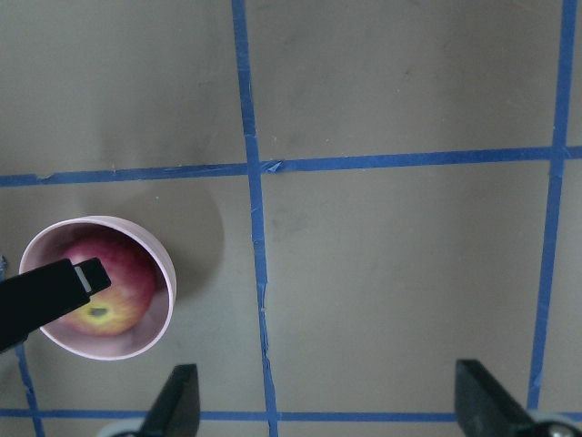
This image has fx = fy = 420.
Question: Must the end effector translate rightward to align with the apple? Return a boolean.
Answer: False

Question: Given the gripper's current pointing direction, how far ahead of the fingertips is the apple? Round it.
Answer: Approximately 6 inches

